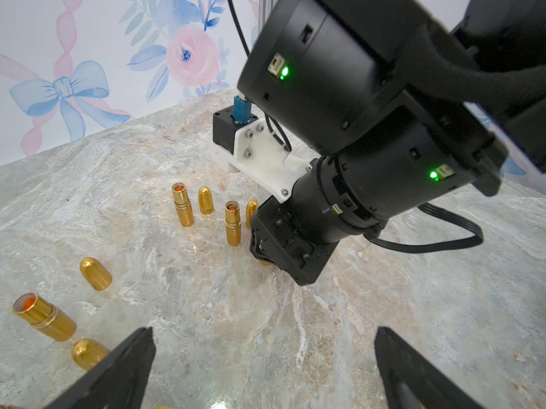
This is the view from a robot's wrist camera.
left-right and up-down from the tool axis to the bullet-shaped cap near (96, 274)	left 17 cm, down 8 cm
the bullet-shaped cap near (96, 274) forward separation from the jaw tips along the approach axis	12 cm
